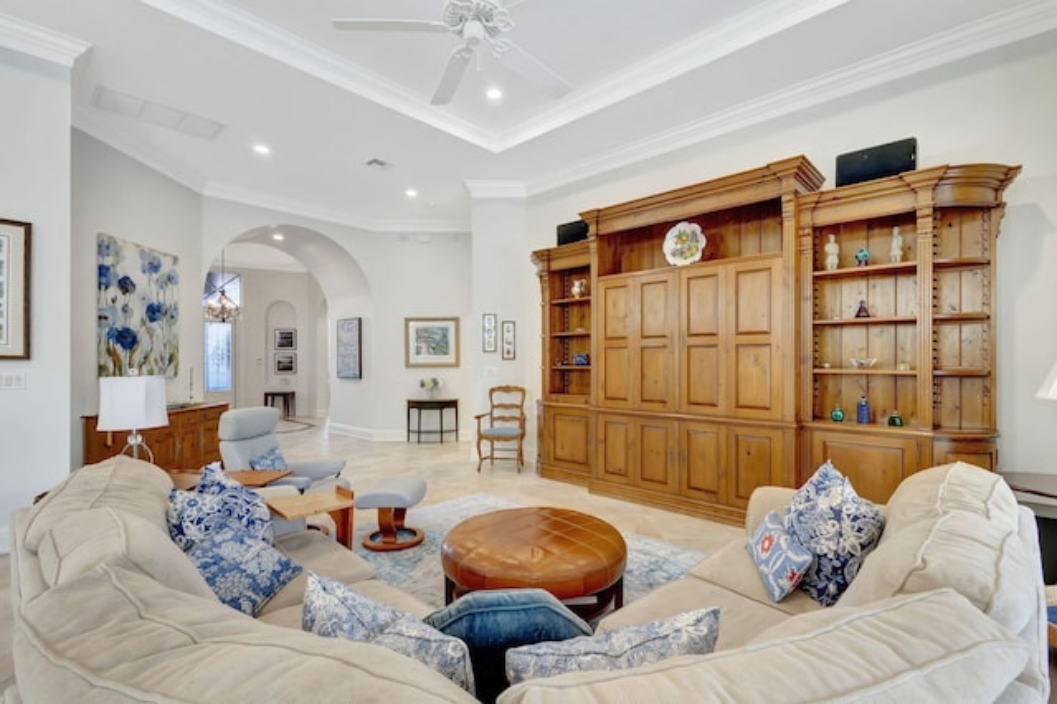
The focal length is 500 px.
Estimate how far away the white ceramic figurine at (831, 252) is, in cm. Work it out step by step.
Edges: (832, 233), (832, 271)
True span: about 28.9 cm
Span in pixels = 271 - 233 = 38 px
Distance = focal length * true span / span in pixels = 500 * 28.9 / 38 = 380.3 cm
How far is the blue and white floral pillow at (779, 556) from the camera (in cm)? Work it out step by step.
Edges: (755, 529), (799, 585)
True span: about 27.2 cm
Span in pixels = sqrt((799 - 755)^2 + (585 - 529)^2) = 71 px
Distance = focal length * true span / span in pixels = 500 * 27.2 / 71 = 191.5 cm
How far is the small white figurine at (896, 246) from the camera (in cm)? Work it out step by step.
Edges: (897, 226), (895, 263)
True span: about 26.7 cm
Span in pixels = sqrt((897 - 895)^2 + (263 - 226)^2) = 37 px
Distance = focal length * true span / span in pixels = 500 * 26.7 / 37 = 360.8 cm
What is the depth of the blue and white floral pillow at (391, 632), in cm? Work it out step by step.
Edges: (302, 599), (471, 664)
True span: about 35.3 cm
Span in pixels = sqrt((471 - 302)^2 + (664 - 599)^2) = 181 px
Distance = focal length * true span / span in pixels = 500 * 35.3 / 181 = 97.5 cm
